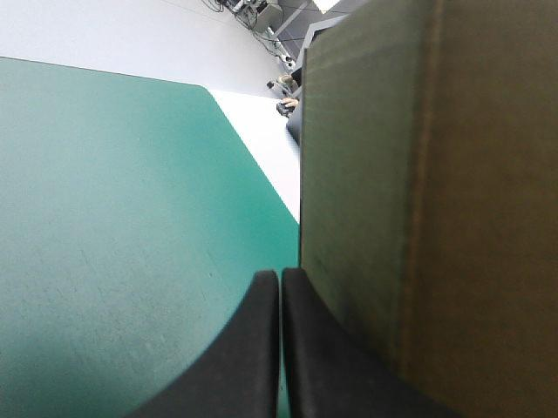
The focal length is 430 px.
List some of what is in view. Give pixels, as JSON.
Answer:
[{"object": "board", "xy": [418, 174]}]

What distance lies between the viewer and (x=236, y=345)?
0.079 meters

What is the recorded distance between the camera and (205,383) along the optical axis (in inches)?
2.66

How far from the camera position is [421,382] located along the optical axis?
82 mm

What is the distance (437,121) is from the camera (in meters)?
0.071

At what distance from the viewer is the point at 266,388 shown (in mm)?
66

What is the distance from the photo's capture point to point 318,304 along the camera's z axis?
9.5 centimetres

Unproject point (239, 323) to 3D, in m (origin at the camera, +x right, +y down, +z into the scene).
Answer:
(-0.007, 0.028, 0.087)

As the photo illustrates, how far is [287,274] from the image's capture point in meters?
0.111

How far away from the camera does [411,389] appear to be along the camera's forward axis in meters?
0.064
